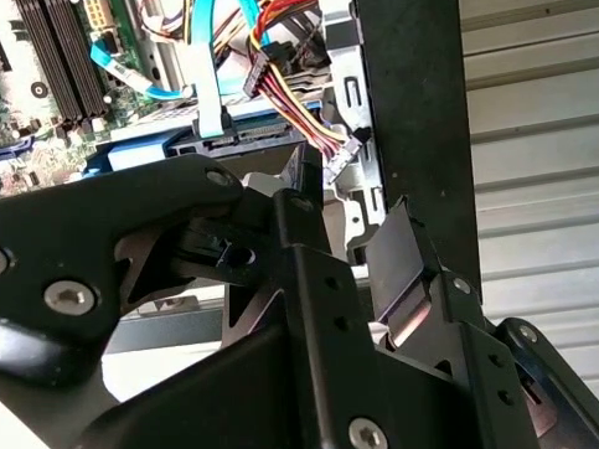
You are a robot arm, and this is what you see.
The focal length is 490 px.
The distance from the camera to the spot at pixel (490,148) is 14.3 in.
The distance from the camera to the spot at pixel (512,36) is 13.0 in.
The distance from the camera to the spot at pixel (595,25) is 12.6 in.
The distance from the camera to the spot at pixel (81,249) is 3.0 in.
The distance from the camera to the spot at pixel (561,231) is 15.1 in.
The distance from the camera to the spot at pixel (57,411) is 2.5 in.
